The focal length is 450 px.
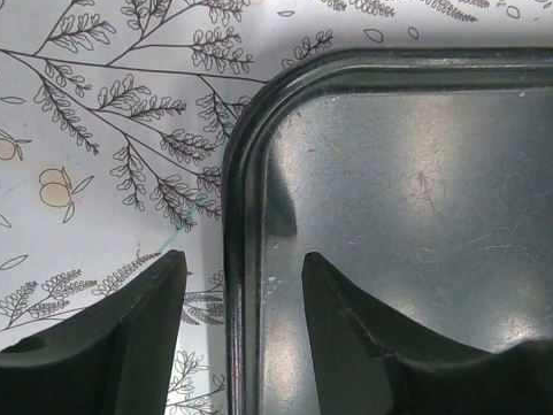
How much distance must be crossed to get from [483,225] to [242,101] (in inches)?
4.16

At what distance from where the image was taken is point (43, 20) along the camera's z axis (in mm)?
120

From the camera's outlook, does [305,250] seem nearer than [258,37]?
No

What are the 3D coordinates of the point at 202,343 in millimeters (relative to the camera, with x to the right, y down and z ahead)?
(-29, 54, 176)

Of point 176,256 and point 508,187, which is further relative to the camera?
point 508,187

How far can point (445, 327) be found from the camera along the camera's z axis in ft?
0.637

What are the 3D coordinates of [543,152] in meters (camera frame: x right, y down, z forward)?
(0.098, -0.020, 0.168)

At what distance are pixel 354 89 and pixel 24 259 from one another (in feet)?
0.406

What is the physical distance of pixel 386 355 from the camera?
0.218ft

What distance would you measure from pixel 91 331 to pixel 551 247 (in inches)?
7.12

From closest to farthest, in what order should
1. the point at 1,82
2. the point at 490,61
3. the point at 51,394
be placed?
the point at 51,394 → the point at 1,82 → the point at 490,61

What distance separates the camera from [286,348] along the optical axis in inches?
7.20

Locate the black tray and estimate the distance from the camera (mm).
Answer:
(435, 209), 170 mm

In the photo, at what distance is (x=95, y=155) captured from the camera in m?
0.138

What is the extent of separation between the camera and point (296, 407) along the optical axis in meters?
0.198

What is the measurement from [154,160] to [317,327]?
72 mm

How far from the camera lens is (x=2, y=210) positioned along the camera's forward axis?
0.139m

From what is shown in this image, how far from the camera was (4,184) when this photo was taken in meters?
0.136
